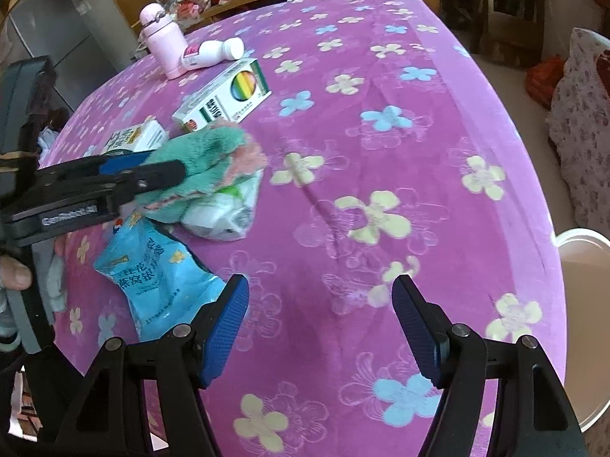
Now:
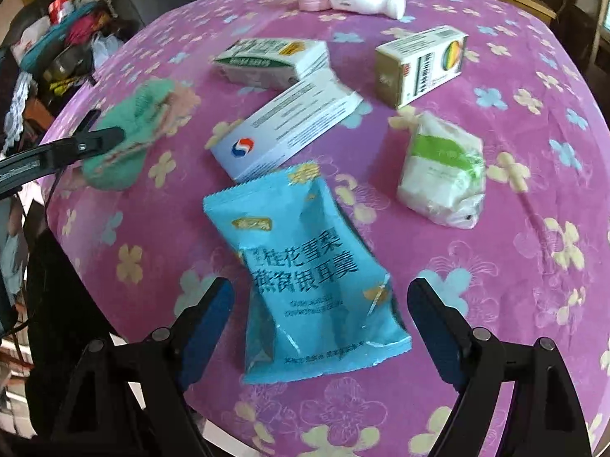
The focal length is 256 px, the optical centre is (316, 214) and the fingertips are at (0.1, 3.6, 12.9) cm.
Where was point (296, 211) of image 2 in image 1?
[137, 243]
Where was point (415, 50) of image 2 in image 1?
[197, 103]
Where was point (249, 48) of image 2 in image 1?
[114, 142]
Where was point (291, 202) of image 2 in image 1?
[133, 238]
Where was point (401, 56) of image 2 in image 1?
[183, 116]
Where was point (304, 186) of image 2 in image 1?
[137, 226]
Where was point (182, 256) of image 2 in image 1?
[97, 305]
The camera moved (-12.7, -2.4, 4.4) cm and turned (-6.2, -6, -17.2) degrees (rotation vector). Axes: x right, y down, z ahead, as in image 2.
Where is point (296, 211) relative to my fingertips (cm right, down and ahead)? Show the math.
In image 1: (137, 243)
Lens distortion: too large to triangulate
Estimated depth ≈ 14.4 cm
Right of the camera = (x − centre x) × depth ÷ focal length = (296 − 316) × 14.4 ÷ 256 = -1.1 cm
Down from the camera = (y − centre y) × depth ÷ focal length = (211 − 214) × 14.4 ÷ 256 = -0.2 cm
From the fingertips = (right, down, depth) − fingertips = (-1.1, -0.2, 14.4) − (0.1, 3.6, 12.9) = (-1.2, -3.8, 1.5) cm
Between the fingers? no
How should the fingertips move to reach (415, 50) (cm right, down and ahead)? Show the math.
In image 1: (197, 103)
Lens distortion: too large to triangulate
Estimated depth ≈ 15.3 cm
Right of the camera ≈ 7.5 cm
Down from the camera ≈ -12.4 cm
From the fingertips = (right, down, depth) − fingertips = (7.5, -12.4, 15.3) − (0.1, 3.6, 12.9) = (7.4, -16.0, 2.4) cm
Between the fingers? no
